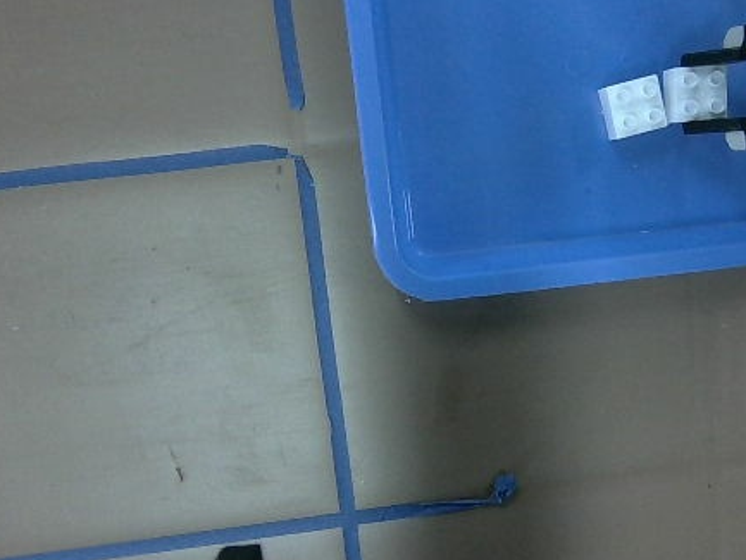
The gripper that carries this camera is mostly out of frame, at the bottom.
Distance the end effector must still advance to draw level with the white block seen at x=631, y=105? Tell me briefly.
Approximately 0.338 meters.
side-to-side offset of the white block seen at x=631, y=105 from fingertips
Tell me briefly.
It comes to 0.094 meters to the right.
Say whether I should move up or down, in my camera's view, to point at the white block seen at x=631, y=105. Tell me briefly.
Camera frame says up.
